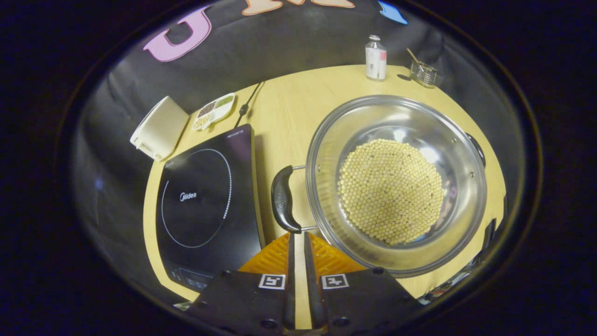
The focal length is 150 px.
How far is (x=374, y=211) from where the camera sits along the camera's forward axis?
0.19m

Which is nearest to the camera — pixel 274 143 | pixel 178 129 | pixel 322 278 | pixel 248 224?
pixel 322 278

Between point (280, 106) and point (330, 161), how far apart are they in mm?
243

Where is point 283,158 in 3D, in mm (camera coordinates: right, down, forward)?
(-27, -27, 270)

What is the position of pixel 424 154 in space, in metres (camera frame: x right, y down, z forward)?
(0.234, -0.038, 0.206)

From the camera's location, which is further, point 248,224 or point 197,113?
point 197,113

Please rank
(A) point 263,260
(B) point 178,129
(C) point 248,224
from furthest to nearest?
1. (B) point 178,129
2. (C) point 248,224
3. (A) point 263,260

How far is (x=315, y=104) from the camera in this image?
1.075ft

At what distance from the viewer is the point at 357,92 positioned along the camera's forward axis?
0.33 m

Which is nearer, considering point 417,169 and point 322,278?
point 322,278

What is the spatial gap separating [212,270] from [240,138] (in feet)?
0.82

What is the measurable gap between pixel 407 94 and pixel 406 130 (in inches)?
8.63

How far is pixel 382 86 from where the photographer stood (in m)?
0.33

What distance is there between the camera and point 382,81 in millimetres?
332

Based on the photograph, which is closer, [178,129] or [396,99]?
[396,99]

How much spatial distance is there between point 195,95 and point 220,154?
1.438 ft

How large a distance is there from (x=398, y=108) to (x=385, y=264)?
0.896 ft

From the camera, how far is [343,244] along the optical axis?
13.0cm

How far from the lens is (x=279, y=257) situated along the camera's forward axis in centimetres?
9.4

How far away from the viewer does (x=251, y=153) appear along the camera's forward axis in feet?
0.74

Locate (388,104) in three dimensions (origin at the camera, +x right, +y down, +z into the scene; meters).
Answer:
(0.149, -0.127, 0.193)

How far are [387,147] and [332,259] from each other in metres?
0.23

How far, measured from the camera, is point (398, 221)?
6.89 inches
